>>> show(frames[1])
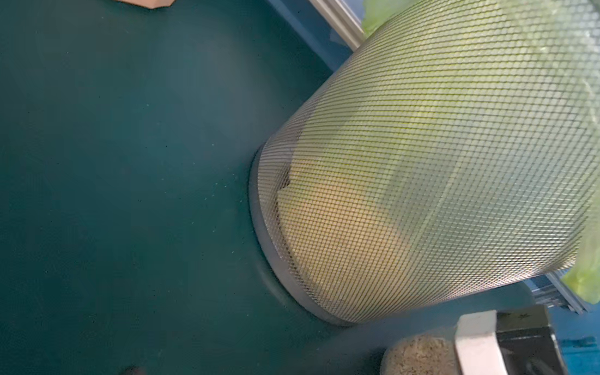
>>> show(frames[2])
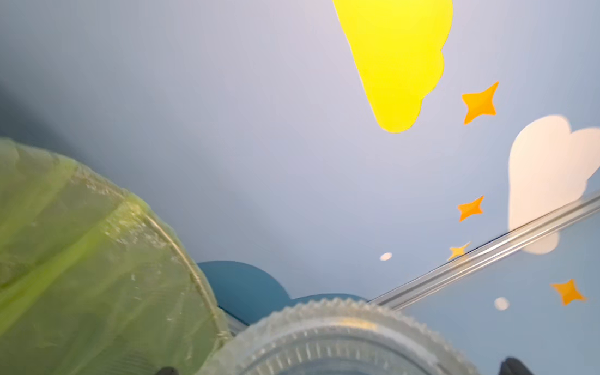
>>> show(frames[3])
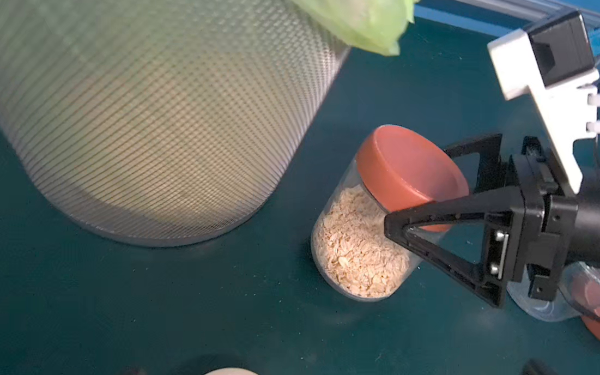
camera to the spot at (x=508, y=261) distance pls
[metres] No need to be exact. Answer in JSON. {"value_m": 0.19}
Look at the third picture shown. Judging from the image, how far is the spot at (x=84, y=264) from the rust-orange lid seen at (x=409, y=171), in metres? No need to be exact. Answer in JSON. {"value_m": 0.23}
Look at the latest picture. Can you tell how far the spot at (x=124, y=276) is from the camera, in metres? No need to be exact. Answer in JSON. {"value_m": 0.27}
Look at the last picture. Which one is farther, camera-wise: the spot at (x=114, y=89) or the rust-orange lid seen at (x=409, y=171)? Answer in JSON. {"value": "rust-orange lid seen at (x=409, y=171)"}
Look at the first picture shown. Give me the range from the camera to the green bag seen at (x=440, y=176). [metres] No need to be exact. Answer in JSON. {"value_m": 0.22}
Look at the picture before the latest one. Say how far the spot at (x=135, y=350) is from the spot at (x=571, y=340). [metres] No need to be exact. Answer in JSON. {"value_m": 0.80}
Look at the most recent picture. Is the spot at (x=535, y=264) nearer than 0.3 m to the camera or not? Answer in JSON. {"value": true}
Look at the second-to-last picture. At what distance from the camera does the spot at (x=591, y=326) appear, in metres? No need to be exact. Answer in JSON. {"value_m": 0.70}
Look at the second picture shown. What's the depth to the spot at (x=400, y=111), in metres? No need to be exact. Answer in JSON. {"value_m": 0.49}
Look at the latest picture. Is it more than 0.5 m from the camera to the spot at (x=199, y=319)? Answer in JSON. {"value": false}
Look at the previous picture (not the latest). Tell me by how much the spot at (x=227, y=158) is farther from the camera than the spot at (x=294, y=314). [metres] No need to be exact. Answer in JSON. {"value_m": 0.40}
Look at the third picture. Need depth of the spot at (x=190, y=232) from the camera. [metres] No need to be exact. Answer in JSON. {"value_m": 0.27}
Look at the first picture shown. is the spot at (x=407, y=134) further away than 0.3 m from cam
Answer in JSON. {"value": false}
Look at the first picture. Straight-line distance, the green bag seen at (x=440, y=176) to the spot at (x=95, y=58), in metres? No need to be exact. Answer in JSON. {"value_m": 0.26}
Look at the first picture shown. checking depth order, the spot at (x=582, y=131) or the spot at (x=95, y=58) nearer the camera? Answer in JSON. {"value": "spot at (x=582, y=131)"}
